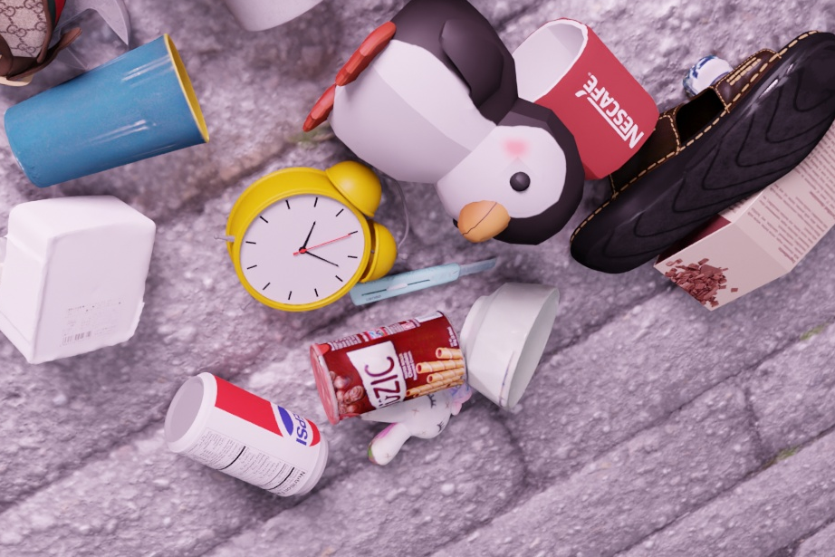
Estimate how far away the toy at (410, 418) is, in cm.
77.7
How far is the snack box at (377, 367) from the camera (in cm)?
72.4
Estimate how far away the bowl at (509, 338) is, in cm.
73.5
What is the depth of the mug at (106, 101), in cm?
56.9
